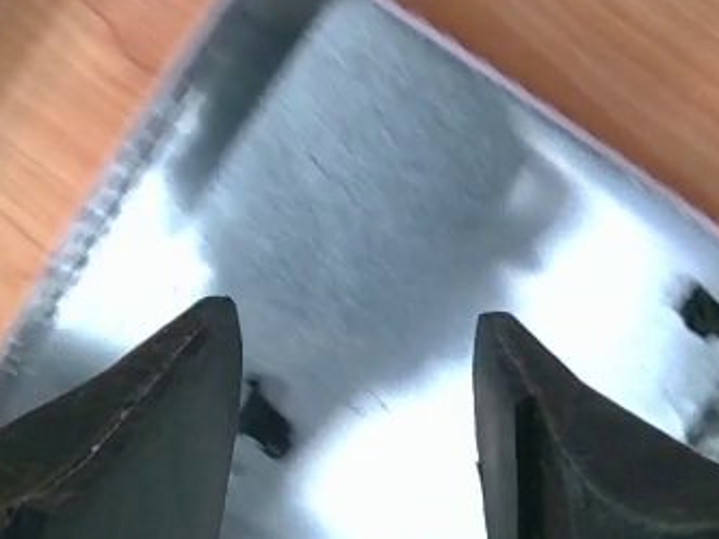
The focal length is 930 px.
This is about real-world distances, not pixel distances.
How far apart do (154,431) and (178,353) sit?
0.019 metres

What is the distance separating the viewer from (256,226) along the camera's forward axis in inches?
9.96

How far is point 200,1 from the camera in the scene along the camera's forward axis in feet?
0.788

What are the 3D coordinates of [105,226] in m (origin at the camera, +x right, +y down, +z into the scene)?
(-0.069, -0.012, 0.254)

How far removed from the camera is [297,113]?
24.4 centimetres

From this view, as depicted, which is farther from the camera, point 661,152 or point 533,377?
point 661,152

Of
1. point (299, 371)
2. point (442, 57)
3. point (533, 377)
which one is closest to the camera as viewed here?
point (533, 377)

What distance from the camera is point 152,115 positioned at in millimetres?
242

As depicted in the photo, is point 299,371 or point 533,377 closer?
point 533,377

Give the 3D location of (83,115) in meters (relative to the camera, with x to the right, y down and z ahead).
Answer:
(-0.074, -0.041, 0.249)

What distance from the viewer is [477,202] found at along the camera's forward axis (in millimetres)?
250

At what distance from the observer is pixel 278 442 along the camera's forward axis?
267 millimetres

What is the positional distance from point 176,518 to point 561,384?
50 millimetres

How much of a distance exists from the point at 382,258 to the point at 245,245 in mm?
37

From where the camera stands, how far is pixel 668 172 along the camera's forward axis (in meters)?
0.249

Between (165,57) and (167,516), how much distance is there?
0.525 feet

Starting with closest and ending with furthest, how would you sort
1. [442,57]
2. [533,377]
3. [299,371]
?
[533,377] → [442,57] → [299,371]

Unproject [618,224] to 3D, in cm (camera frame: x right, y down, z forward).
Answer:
(7.0, -1.3, 25.1)

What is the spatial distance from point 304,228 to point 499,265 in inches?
2.13

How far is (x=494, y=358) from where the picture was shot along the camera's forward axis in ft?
0.420

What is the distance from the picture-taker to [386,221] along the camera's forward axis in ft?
0.827

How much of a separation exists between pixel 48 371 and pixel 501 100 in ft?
0.479
